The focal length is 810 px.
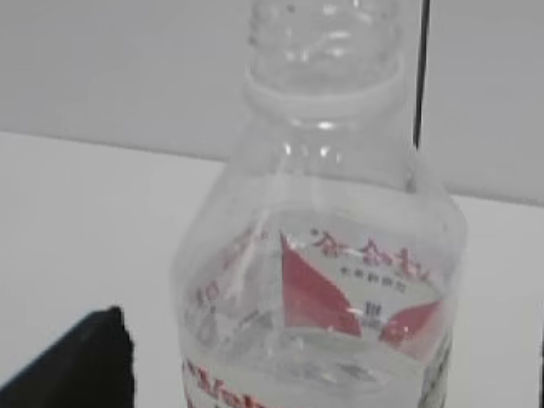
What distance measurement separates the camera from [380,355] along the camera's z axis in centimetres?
16.3

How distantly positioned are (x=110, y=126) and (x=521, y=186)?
0.264 meters

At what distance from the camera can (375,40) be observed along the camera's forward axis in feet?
1.457

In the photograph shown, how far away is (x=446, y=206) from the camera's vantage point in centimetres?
47.4

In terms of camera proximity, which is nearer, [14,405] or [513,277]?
[14,405]

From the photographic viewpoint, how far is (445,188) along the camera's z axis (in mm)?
487

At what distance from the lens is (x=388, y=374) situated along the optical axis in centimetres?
16.4

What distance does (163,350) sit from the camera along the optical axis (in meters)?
0.385

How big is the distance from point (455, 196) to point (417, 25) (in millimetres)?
108

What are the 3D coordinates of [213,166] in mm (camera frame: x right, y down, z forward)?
(-37, -24, 520)

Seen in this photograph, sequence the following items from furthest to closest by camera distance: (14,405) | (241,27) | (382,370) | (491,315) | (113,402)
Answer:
(241,27)
(491,315)
(382,370)
(113,402)
(14,405)

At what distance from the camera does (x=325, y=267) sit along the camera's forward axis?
0.527ft

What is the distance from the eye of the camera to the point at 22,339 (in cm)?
39.6

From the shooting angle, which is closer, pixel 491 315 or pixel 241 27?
pixel 491 315

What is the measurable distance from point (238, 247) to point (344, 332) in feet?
0.089

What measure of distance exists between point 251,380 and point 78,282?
10.93 inches

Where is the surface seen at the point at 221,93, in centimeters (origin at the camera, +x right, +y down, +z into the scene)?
(-3.1, -6.7, 50.0)

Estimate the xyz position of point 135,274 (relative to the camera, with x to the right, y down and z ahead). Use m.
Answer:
(-0.071, 0.037, 0.433)

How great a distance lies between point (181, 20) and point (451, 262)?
0.689 ft

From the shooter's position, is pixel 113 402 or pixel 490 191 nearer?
pixel 113 402

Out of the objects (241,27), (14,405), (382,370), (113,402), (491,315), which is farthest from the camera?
(241,27)

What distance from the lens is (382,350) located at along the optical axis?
16.2cm

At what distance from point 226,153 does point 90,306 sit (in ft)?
0.489
